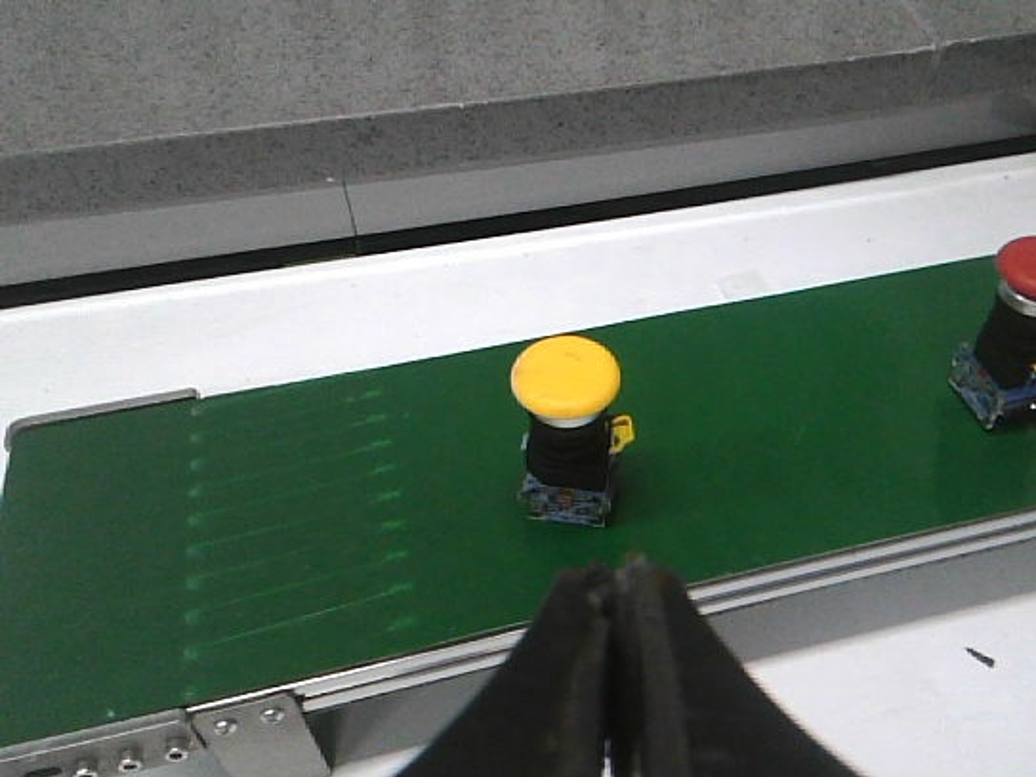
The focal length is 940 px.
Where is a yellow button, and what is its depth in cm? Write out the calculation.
Position in the image: (565, 377)
Edges: (512, 378), (619, 378)
Size in pixels = 619 - 512 = 107 px
True size ~ 3.7 cm
Distance = focal length * true size / size in pixels = 940 * 3.7 / 107 = 32.5 cm
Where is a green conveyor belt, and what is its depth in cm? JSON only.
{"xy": [214, 548], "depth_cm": 36.0}
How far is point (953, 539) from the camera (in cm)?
37.2
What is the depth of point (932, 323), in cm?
44.9
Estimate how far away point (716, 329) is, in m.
0.446
